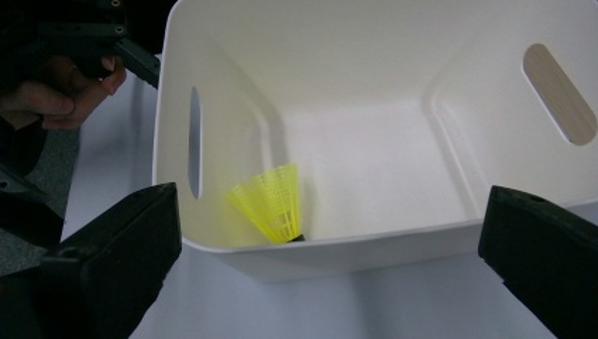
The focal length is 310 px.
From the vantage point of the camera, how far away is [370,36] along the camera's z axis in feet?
0.874

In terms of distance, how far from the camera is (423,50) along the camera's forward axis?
0.284 meters

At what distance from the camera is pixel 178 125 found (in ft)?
0.575

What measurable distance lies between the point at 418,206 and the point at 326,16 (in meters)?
0.183

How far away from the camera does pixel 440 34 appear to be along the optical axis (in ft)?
0.892

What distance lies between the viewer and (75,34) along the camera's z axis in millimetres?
191

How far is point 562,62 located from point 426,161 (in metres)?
0.126

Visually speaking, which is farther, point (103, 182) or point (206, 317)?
point (103, 182)

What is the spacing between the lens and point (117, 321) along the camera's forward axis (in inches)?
2.41

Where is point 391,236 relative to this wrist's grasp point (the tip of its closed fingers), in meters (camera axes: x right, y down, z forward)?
(0.028, 0.020, 0.010)

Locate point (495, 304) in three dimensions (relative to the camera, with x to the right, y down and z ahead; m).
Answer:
(0.159, 0.109, 0.246)

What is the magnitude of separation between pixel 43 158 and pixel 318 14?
1.272 m

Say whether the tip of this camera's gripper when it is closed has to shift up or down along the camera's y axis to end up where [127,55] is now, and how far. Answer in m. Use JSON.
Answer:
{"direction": "up", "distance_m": 0.080}

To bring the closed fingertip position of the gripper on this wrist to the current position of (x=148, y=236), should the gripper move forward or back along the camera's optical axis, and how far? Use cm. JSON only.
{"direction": "back", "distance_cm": 4.0}

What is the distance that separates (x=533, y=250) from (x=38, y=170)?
4.589 ft

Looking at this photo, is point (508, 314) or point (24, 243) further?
point (24, 243)

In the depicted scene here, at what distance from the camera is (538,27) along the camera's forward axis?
221mm

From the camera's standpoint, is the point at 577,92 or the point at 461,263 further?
the point at 461,263

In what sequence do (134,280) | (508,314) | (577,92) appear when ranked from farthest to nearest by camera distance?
1. (508,314)
2. (577,92)
3. (134,280)

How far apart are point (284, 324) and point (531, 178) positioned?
22.6 cm

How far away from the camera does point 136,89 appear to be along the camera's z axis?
352 mm

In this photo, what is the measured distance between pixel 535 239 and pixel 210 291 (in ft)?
0.788

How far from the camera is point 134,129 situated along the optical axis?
0.329m

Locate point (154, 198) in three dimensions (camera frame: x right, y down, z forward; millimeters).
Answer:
(-36, 7, 77)

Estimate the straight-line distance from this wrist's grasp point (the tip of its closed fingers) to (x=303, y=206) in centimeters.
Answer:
17.6

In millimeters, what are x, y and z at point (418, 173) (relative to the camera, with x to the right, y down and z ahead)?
(115, 4, 295)

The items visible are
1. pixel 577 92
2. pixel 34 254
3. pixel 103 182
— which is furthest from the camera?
pixel 34 254
